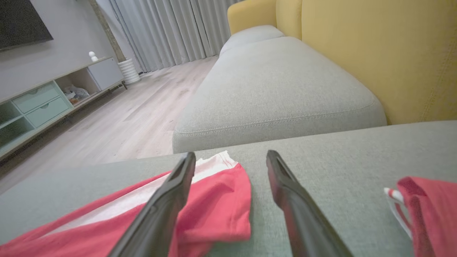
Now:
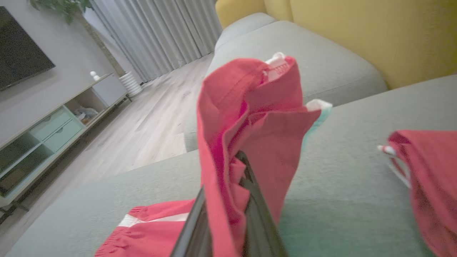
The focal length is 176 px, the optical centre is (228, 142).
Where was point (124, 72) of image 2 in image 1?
[124, 58]
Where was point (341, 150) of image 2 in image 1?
[340, 184]
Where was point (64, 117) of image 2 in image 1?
[52, 93]
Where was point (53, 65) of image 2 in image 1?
[50, 38]
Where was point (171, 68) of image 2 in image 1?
[173, 63]
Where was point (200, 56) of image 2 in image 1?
[205, 57]
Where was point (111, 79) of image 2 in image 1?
[110, 63]
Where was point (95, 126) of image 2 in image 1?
[83, 108]
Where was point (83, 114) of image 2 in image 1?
[72, 93]
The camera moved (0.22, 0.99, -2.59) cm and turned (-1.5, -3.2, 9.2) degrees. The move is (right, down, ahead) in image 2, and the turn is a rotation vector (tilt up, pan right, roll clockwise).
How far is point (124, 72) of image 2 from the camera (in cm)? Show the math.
Match in image 1: (124, 58)
Lens distortion: small
Without the rotation = (124, 58) rotated by (1.5, 3.2, -9.2) degrees = (124, 72)
Shift in x = 124 - 124 = 0 px, too small to triangulate
Estimated depth ~ 289.6 cm
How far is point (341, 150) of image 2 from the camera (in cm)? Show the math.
Match in image 1: (340, 184)
Lens distortion: small
Without the rotation = (340, 184) rotated by (1.5, 3.2, -9.2) degrees = (359, 161)
Shift in x = 359 - 341 = 18 px
Pixels from centre = 359 - 228 = 131 px
Depth = (focal length * move right - pixels from centre * move ahead) / shift = (176 * 0.22 - 131 * (-2.59)) / 18 = (38.72 - (-339.29)) / 18 = 378.01 / 18 = 21.0 cm
